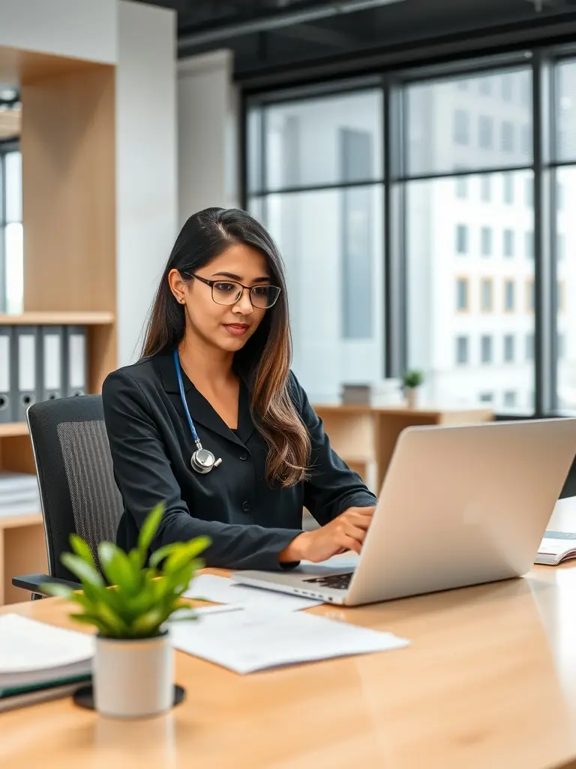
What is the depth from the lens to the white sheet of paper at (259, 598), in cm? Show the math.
Opposite edges: (193, 579), (314, 606)
Physical size across the line of sight ~ 17.9 cm
Size in pixels = sqrt((314 - 193)**2 + (606 - 579)**2) = 124 px
Focal length ~ 1030 px
Distance = focal length * physical size / size in pixels = 1030 * 17.9 / 124 = 148.7 cm
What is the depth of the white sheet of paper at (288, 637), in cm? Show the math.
Opposite edges: (172, 641), (406, 641)
Physical size across the line of sight ~ 28.5 cm
Size in pixels = 406 - 172 = 234 px
Distance = focal length * physical size / size in pixels = 1030 * 28.5 / 234 = 125.4 cm
